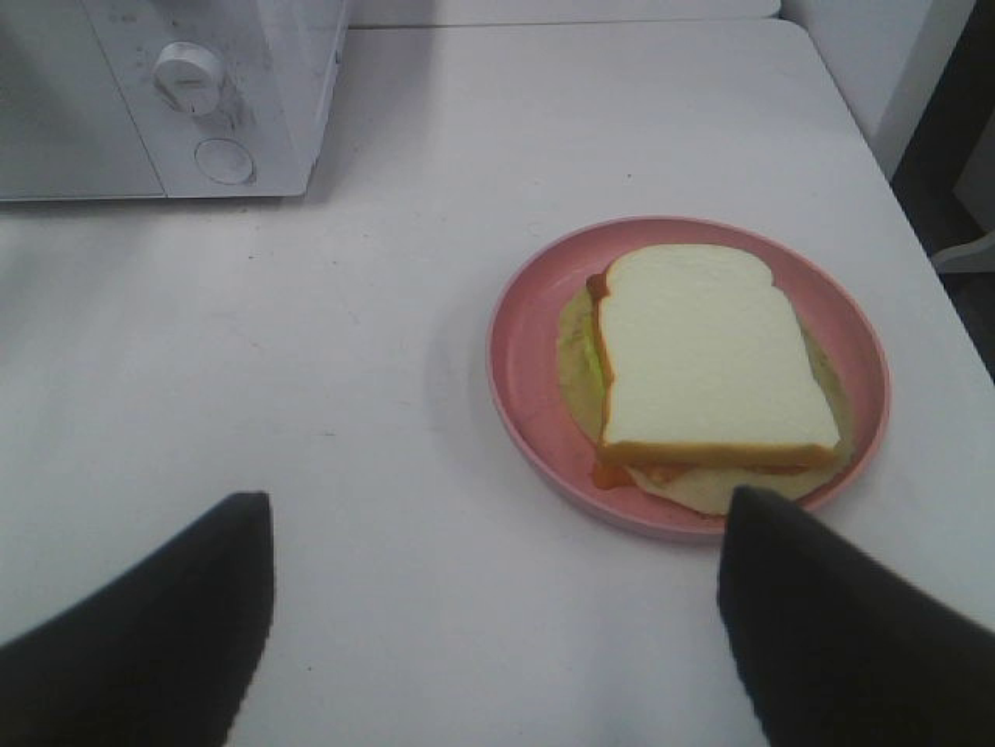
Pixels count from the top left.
<question>Fingertips to the plate @ column 529, row 366, what's the distance, in centimeters? Reply in plain English.</question>
<answer>30.2 cm.</answer>
